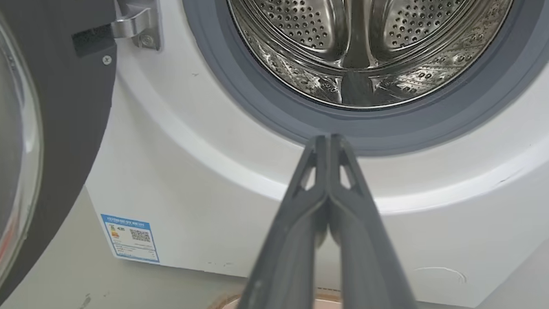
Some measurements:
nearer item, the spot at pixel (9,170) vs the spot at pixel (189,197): spot at pixel (9,170)
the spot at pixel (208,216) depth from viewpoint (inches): 19.1
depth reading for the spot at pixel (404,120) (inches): 15.3
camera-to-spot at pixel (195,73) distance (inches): 14.3
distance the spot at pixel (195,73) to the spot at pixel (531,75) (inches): 13.3
